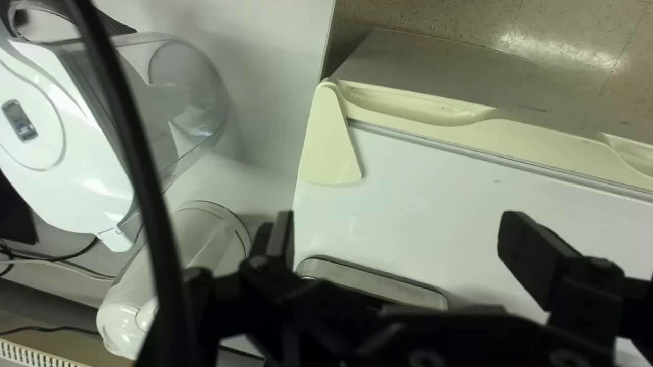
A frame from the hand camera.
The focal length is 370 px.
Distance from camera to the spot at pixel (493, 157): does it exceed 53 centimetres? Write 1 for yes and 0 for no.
0
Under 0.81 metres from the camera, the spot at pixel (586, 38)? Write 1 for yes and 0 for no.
0
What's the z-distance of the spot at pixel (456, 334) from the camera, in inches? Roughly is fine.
Roughly 3 inches.
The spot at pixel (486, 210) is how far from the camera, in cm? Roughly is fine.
I'd say 37 centimetres.
